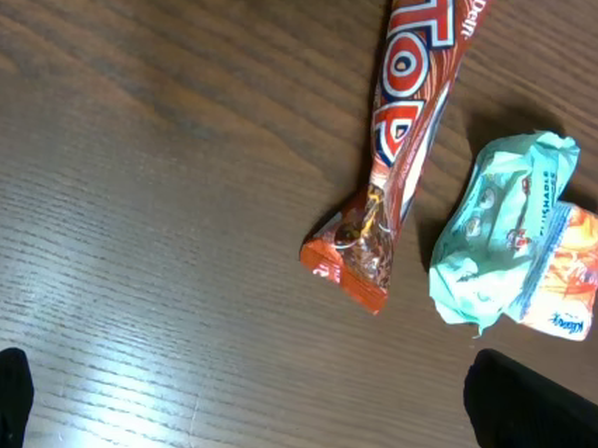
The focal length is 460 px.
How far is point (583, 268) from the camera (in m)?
0.255
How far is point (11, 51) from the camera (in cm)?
21.3
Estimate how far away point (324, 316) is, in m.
0.270
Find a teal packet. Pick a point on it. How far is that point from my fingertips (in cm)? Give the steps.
Where the fingertips would meet: at (243, 374), depth ≈ 9.5 cm
Teal packet: at (489, 245), depth ≈ 24.5 cm
Ahead = object depth - fingertip depth = 24.5 - 9.5 = 15.0 cm
Right of the fingertips ≈ 13.1 cm
Down from the fingertips ≈ -1.7 cm
Straight-line distance = √(ahead² + right² + down²) = √(15.0² + 13.1² + (-1.7)²) = 20.0 cm
